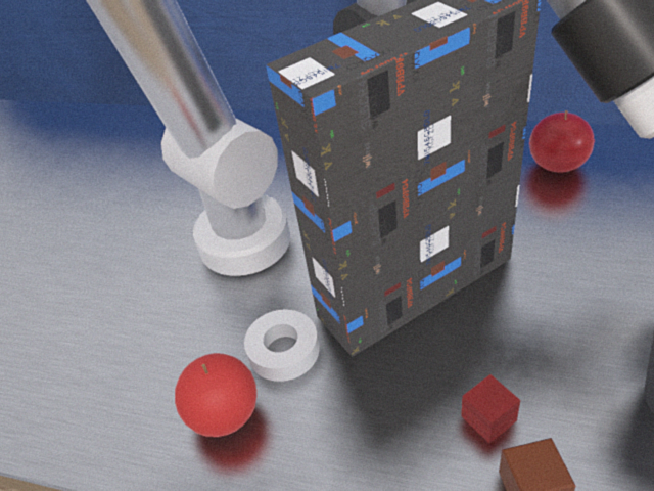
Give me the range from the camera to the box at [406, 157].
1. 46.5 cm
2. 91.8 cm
1
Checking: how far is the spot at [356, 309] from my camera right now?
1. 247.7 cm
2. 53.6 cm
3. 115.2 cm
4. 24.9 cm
2
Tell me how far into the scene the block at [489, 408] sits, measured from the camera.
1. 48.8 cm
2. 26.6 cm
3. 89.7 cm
1
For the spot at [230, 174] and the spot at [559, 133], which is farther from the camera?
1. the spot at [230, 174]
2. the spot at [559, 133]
2
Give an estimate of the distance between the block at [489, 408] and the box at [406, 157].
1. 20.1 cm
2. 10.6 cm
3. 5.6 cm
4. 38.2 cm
1
